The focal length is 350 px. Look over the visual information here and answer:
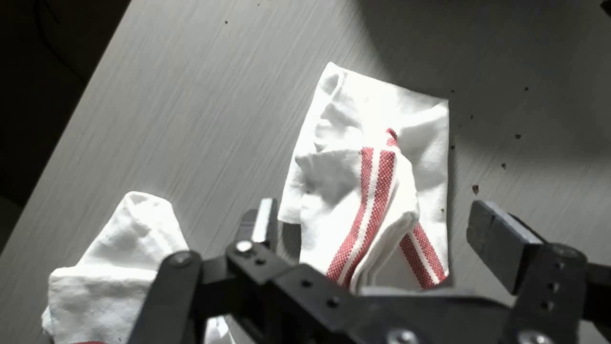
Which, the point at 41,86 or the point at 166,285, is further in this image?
the point at 41,86

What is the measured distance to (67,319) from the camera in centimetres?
30.5

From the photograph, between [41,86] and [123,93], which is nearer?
[123,93]

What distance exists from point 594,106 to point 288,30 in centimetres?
27.6

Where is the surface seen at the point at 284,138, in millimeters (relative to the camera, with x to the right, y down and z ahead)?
(-19, -30, 310)

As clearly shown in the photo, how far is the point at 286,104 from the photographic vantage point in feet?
1.01

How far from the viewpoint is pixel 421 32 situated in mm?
303

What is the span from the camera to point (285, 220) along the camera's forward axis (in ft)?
1.02

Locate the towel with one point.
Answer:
(352, 186)

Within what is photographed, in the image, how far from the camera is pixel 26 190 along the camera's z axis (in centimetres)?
123.3

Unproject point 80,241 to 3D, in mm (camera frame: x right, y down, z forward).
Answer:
(-204, 63, 319)

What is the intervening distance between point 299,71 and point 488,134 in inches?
6.92

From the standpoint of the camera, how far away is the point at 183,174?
0.31 metres

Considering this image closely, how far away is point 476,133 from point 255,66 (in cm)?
20.3

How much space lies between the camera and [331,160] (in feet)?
0.94

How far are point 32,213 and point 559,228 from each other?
1.563 ft

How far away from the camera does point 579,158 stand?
31.2 centimetres

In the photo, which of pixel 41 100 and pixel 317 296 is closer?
pixel 317 296
